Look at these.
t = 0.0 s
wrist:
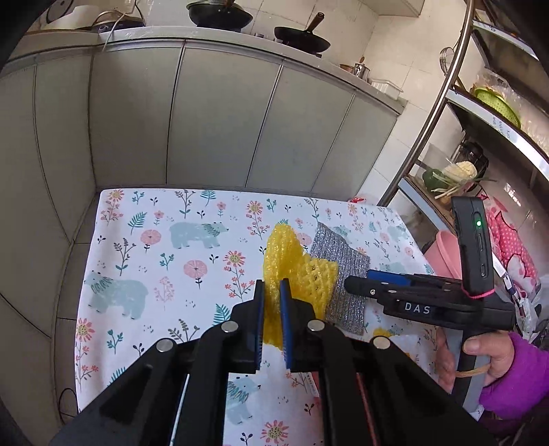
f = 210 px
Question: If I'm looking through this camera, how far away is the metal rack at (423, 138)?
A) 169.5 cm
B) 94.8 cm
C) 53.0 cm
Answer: C)

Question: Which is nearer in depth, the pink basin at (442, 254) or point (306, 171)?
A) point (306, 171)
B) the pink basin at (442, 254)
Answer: B)

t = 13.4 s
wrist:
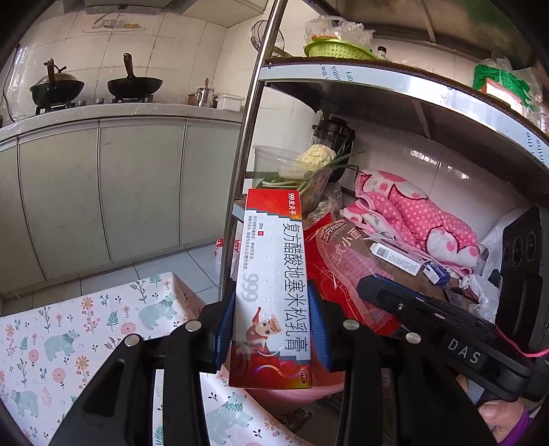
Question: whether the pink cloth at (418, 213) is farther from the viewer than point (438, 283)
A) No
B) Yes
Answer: B)

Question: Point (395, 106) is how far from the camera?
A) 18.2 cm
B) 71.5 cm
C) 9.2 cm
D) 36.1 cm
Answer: D)

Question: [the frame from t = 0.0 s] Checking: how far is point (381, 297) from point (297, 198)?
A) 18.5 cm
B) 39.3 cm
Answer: A)

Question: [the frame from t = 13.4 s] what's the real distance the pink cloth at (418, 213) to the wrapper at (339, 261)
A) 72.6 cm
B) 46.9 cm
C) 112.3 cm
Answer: B)

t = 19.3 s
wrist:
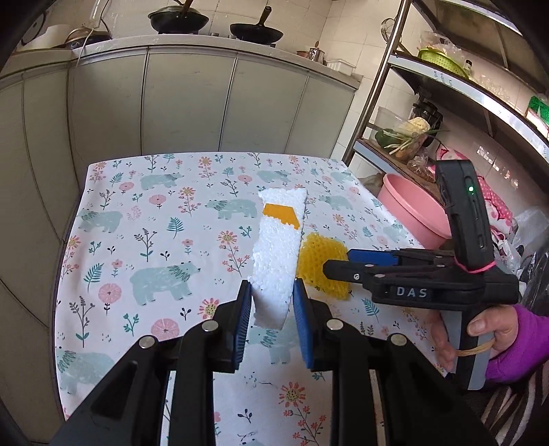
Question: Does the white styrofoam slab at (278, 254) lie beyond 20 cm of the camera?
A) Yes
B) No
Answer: B)

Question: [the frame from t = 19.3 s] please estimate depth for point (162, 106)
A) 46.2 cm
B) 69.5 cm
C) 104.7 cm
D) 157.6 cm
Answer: B)

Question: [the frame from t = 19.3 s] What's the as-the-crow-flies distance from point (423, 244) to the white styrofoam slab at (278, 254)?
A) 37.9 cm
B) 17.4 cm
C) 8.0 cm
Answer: A)

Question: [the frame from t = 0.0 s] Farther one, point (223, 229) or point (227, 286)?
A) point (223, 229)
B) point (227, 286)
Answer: A)

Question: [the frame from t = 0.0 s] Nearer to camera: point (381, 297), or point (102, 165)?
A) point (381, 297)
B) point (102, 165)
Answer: A)

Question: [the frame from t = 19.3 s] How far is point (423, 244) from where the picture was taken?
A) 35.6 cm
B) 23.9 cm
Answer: A)

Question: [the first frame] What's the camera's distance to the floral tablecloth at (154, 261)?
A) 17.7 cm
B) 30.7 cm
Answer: A)

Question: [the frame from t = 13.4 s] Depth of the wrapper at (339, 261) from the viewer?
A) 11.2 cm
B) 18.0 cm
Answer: B)

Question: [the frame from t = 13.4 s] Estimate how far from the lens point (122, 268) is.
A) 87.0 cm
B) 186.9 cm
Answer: A)

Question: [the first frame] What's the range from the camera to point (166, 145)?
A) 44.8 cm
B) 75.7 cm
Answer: B)

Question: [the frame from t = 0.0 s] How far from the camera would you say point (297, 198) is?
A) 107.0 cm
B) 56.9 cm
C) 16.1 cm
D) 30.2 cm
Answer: D)

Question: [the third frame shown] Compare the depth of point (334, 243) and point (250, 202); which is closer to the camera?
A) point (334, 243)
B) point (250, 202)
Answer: A)

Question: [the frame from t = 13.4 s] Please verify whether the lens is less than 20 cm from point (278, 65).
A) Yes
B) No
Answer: B)

